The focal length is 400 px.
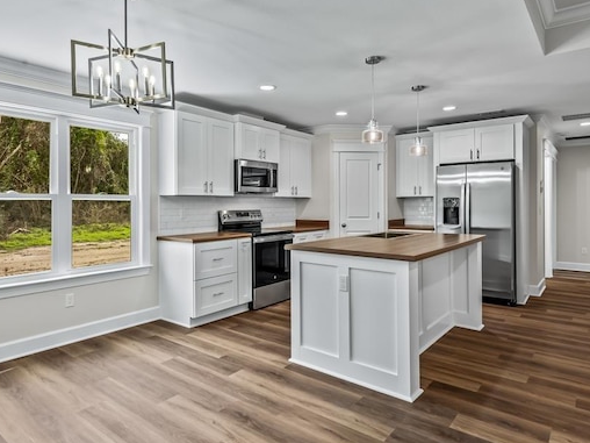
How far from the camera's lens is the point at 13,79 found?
3.30 meters

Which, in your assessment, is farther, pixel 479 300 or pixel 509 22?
pixel 479 300

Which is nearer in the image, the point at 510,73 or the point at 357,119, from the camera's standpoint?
the point at 510,73

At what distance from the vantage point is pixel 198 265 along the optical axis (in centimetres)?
409

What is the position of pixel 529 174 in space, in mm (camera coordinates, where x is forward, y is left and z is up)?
(5184, -3075, 610)

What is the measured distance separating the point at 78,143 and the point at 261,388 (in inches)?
112

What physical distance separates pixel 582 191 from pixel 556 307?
3448 mm

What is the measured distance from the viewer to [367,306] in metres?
2.72

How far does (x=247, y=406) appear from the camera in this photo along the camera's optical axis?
2.49 metres

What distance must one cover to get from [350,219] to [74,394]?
4.15m

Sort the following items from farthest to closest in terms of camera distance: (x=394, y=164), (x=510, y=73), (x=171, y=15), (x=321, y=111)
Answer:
(x=394, y=164) → (x=321, y=111) → (x=510, y=73) → (x=171, y=15)

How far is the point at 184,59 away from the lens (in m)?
3.24

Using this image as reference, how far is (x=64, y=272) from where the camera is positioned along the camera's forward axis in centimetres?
370

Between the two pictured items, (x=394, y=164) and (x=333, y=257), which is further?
(x=394, y=164)

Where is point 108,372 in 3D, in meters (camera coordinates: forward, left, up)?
(3.02, 1.38, -1.12)

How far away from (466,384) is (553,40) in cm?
263

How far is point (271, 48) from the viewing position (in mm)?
3005

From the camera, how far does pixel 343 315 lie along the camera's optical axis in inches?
111

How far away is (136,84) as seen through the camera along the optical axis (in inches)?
87.8

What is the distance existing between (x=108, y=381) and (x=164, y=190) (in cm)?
210

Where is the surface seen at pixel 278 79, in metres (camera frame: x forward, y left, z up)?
(3.77, 0.16, 1.34)

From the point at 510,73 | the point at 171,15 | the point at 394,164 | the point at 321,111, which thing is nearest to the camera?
the point at 171,15

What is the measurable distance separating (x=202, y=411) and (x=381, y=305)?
50.8 inches
